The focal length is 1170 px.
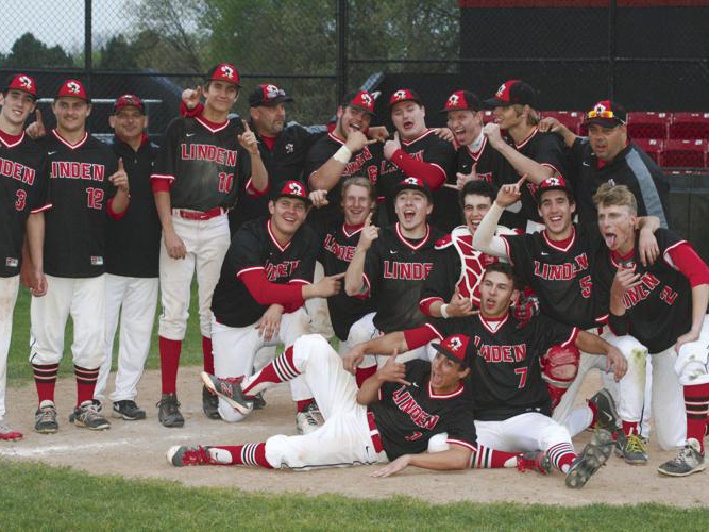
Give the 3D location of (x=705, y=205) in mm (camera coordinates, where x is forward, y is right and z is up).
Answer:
(13183, 3939, 674)

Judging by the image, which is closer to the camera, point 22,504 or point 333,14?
point 22,504

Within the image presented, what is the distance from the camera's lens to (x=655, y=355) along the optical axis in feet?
22.5

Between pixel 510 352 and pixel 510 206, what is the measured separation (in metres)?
1.37

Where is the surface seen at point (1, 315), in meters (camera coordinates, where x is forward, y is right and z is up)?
(6.69, -2.02, -0.28)

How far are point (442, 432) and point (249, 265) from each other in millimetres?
1724

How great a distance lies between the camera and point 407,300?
6.99 metres

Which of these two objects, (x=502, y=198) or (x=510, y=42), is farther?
(x=510, y=42)

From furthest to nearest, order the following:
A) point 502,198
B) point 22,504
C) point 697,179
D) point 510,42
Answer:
point 510,42, point 697,179, point 502,198, point 22,504

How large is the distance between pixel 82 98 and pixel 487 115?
7.98m

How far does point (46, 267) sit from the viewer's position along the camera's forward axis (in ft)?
22.7

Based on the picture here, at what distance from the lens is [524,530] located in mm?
5041

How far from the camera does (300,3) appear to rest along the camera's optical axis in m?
15.7

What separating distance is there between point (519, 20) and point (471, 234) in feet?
31.4

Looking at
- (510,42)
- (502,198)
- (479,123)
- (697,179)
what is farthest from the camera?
(510,42)

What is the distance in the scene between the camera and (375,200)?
24.4ft

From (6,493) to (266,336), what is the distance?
2.04 m

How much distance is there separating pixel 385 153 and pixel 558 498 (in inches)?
110

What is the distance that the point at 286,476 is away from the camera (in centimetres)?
604

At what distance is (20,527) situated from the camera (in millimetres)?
5047

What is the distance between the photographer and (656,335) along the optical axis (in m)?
6.63

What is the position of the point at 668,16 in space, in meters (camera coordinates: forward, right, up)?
(16.03, 4.28, 3.40)

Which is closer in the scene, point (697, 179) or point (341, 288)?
point (341, 288)
